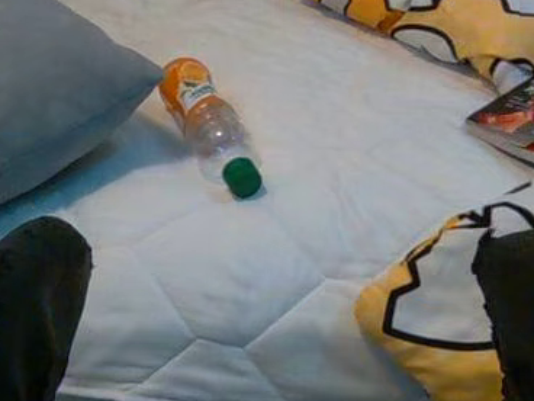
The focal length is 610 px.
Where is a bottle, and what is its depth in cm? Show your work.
Location: (209, 124)
Edges: (187, 142), (237, 115)
Span in the image = √((237 - 187)² + (142 - 115)²) = 57 px
Physical span ≈ 5.2 cm
Depth = focal length · physical span / span in the image = 610 · 5.2 / 57 = 55.6 cm
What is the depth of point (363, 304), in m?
0.414
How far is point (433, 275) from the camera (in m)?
0.402
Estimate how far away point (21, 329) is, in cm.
7.5
